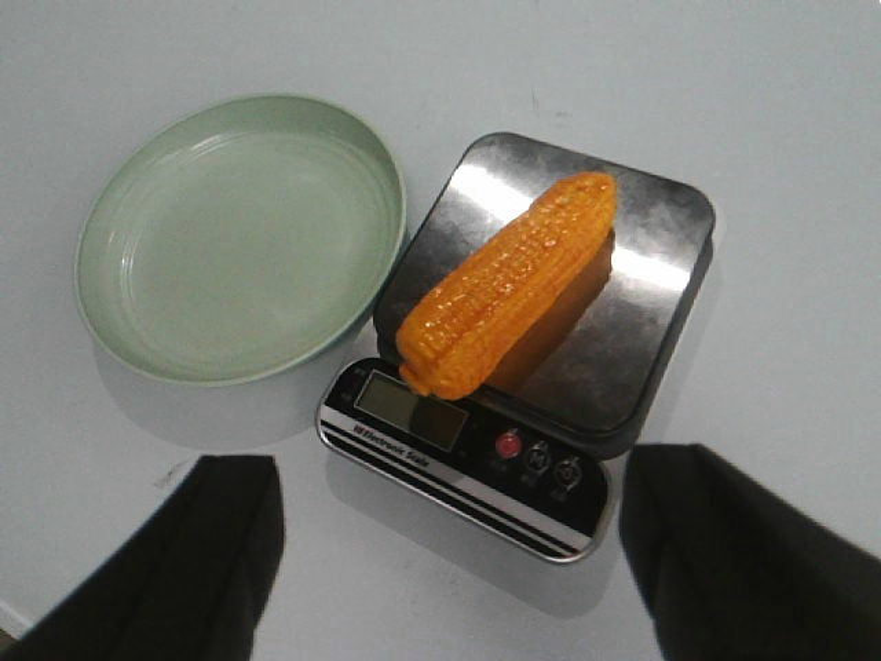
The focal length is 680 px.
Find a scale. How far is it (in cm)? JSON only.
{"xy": [515, 455], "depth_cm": 31.3}
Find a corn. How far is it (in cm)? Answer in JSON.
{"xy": [457, 333], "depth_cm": 28.5}
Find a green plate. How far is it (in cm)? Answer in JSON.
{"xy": [242, 240], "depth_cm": 41.1}
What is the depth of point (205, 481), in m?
0.103
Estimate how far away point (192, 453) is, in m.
0.365
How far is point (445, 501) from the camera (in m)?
0.310
